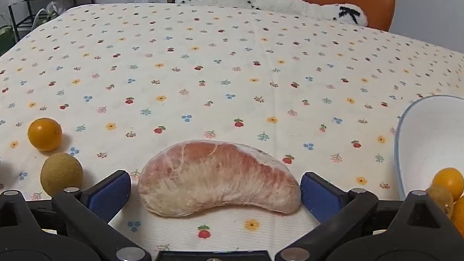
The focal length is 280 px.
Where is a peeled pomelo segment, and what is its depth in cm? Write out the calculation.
Pixel: (194, 176)
Endpoints: (139, 179), (292, 175)
Span in the image = √((292 - 139)² + (179 - 175)²) = 153 px
True span ≈ 8.4 cm
Distance from the camera = focal length × true span / span in the image = 280 × 8.4 / 153 = 15.4 cm
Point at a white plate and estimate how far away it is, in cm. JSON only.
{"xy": [442, 131], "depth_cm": 16.3}
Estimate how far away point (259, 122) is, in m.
0.201
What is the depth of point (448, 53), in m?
0.327
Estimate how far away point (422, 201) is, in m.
0.070
